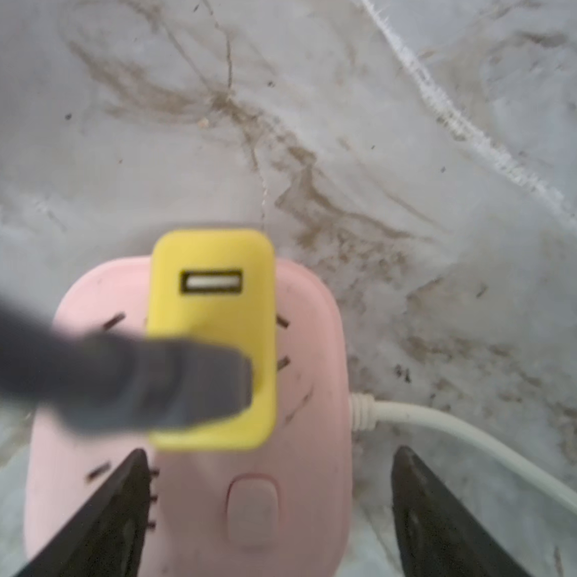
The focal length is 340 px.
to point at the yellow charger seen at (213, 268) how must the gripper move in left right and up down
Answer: 0.012 meters left, 0.058 meters up.
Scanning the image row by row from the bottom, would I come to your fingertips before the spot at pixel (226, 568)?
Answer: No.
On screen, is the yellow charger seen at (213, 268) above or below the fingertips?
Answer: Above.
